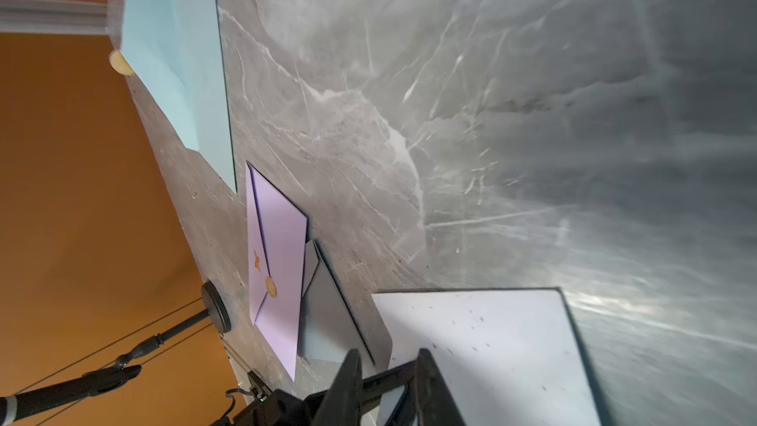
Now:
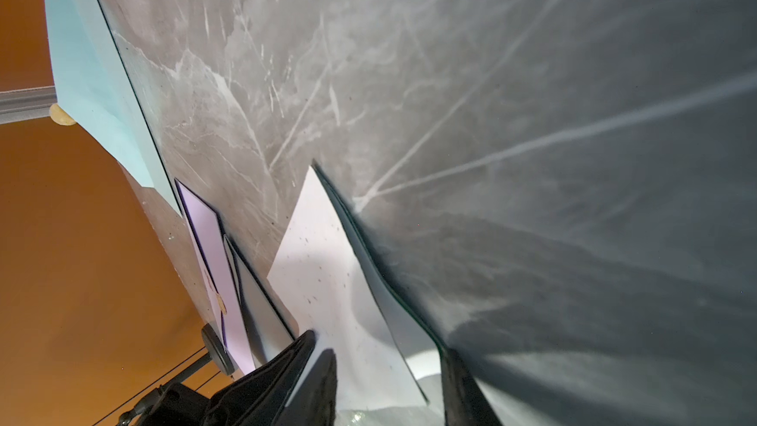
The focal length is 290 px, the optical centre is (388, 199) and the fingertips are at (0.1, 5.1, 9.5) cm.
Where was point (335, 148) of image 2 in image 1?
[540, 255]
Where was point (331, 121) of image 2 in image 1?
[548, 238]
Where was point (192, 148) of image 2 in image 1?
[301, 156]
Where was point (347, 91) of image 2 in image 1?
[587, 231]
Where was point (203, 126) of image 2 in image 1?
[337, 152]
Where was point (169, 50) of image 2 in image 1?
[324, 76]
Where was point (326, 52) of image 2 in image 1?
[579, 196]
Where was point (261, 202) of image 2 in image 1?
[394, 241]
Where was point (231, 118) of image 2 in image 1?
[392, 168]
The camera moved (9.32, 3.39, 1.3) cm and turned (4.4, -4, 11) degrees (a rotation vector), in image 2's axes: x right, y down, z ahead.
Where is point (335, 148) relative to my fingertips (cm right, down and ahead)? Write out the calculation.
In image 1: (540, 255)
Lens distortion: small
With the camera's turn undone = (540, 255) rotated by (-4.4, 4, -11) degrees = (580, 247)
Parallax in x = 580 − 335 = 245 px
Pixels from centre = 580 − 388 = 192 px
Depth = (focal length × move right − pixels from centre × move ahead) / parallax = (290 × 9.32 − 192 × 1.3) / 245 = (2702.8 − 249.6) / 245 = 2453.2 / 245 = 10.0 cm
Right of the camera ≈ -1.8 cm
Down from the camera ≈ -1.6 cm
Offset = (right, down, depth) − fingertips = (-1.8, -1.6, 10.0) − (0.1, 5.1, 9.5) = (-1.9, -6.7, 0.5) cm
If I closed now, would that point be between the fingertips? no
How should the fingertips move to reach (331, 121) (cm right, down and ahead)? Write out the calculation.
In image 1: (548, 238)
Lens distortion: small
With the camera's turn undone = (548, 238) rotated by (-4.4, 4, -11) degrees = (584, 228)
Parallax in x = 584 − 331 = 253 px
Pixels from centre = 584 − 388 = 196 px
Depth = (focal length × move right − pixels from centre × move ahead) / parallax = (290 × 9.32 − 196 × 1.3) / 253 = (2702.8 − 254.8) / 253 = 2448 / 253 = 9.7 cm
Right of the camera ≈ -1.9 cm
Down from the camera ≈ -2.4 cm
Offset = (right, down, depth) − fingertips = (-1.9, -2.4, 9.7) − (0.1, 5.1, 9.5) = (-2.0, -7.5, 0.2) cm
If I closed now, would that point be between the fingertips? no
